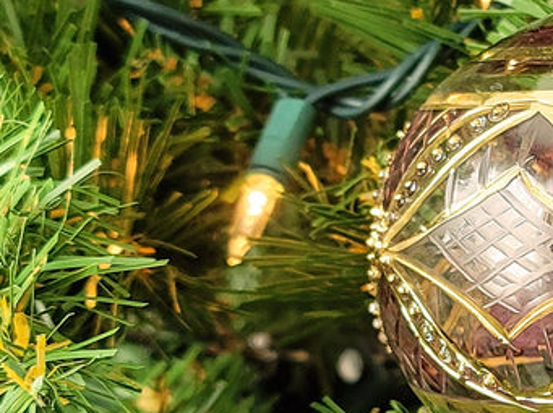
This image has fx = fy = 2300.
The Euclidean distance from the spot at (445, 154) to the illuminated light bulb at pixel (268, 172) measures 7 cm.
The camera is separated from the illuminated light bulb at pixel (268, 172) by 41 cm.
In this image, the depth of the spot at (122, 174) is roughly 40 cm.
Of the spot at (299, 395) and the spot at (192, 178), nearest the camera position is the spot at (192, 178).
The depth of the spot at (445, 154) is 35 cm.
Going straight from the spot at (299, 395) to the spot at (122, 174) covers 11 cm.
